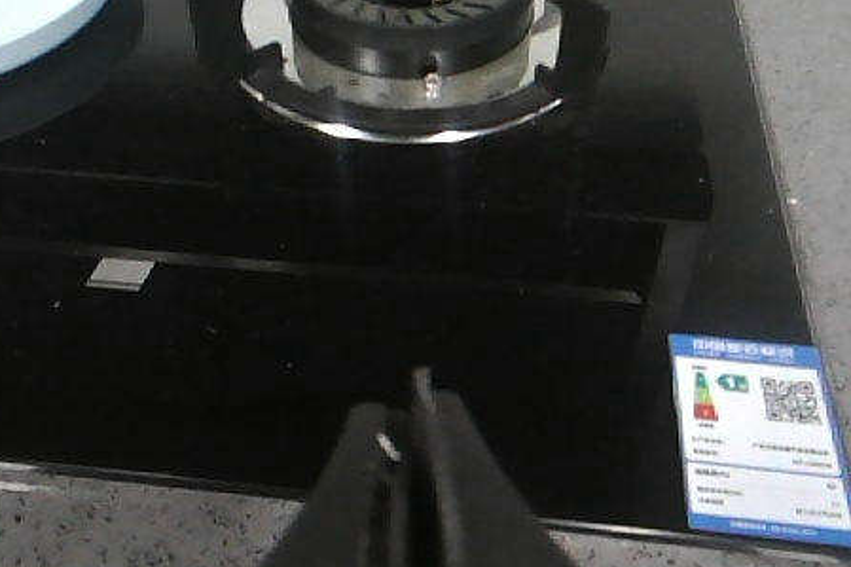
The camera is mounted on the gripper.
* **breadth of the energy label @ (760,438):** 4.7 cm
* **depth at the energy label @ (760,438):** 27.0 cm
